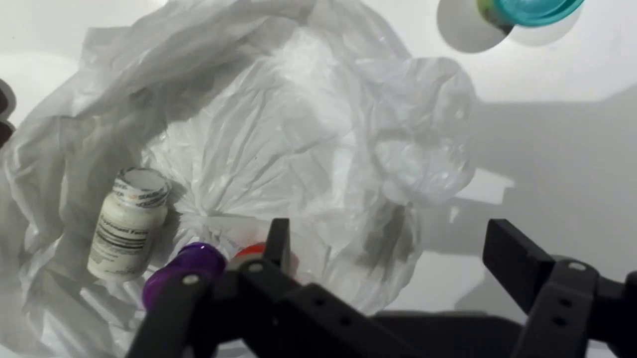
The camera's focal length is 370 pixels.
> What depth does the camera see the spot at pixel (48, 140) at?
Approx. 224 mm
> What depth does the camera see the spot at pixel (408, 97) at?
Approx. 211 mm
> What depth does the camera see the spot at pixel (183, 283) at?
Approx. 104 mm
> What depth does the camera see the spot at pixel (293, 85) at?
Approx. 269 mm
